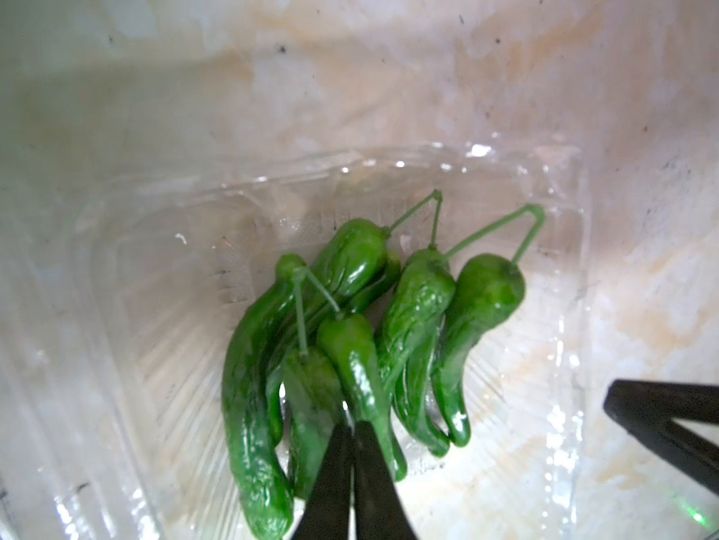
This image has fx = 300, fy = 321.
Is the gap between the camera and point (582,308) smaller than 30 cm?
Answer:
Yep
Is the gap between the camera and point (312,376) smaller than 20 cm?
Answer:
Yep
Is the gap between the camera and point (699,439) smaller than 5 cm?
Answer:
Nope
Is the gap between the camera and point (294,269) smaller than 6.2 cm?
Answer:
Nope
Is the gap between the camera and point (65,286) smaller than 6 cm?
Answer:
Nope
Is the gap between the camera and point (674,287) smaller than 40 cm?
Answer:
Yep
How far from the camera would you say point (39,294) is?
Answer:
I'd estimate 10.2 cm.
